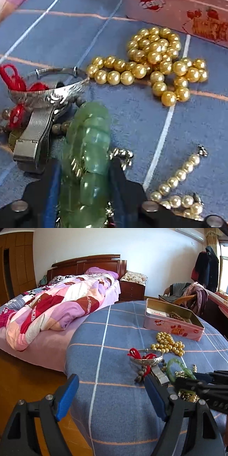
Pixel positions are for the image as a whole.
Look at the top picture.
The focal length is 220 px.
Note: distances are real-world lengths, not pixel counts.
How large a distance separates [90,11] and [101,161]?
20.0 cm

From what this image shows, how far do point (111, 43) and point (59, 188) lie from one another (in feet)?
0.489

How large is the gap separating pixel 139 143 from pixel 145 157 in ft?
0.037

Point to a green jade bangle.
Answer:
(89, 141)

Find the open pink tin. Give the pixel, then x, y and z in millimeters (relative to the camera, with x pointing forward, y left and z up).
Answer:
[204,24], at (175, -85, 80)

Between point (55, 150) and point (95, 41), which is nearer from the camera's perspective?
point (55, 150)

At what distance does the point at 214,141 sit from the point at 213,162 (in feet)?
0.050

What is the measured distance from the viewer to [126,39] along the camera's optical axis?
20.3cm

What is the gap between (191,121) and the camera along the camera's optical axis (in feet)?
0.470

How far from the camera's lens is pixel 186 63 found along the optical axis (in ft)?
0.536

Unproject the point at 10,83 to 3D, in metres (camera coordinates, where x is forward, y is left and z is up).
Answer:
(0.153, 0.079, 0.024)

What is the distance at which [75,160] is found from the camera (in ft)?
0.353

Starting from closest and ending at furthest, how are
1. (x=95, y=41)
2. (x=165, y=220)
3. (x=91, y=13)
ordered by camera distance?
(x=165, y=220), (x=95, y=41), (x=91, y=13)

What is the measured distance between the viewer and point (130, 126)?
0.149 metres

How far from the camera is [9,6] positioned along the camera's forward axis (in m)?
0.520

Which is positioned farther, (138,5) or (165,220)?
(138,5)

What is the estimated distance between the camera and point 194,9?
0.169 meters

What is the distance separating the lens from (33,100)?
0.146 metres

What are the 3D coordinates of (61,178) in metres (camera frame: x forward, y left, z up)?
(0.105, 0.026, -0.033)

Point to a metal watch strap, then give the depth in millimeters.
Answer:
[32, 137], 134 millimeters
